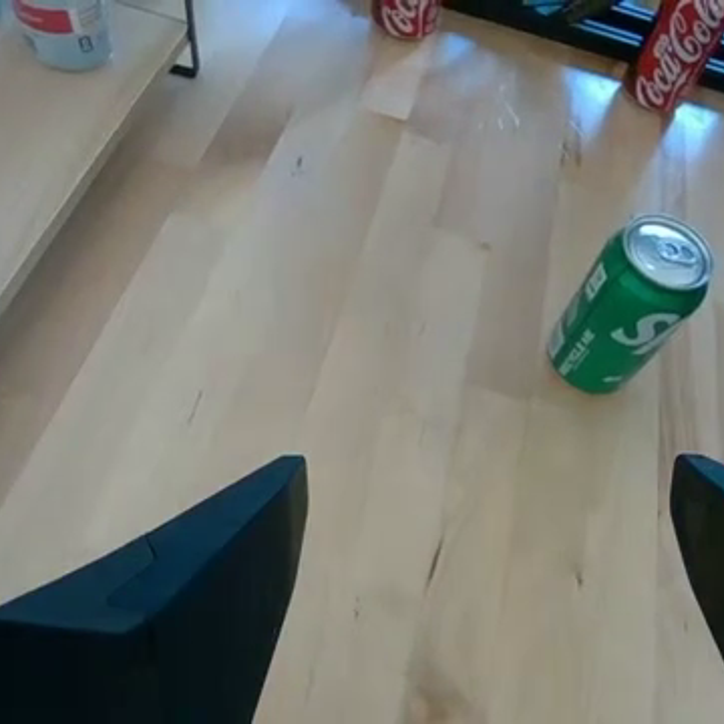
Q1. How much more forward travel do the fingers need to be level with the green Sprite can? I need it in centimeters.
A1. about 26.0 cm

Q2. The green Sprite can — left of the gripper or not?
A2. no

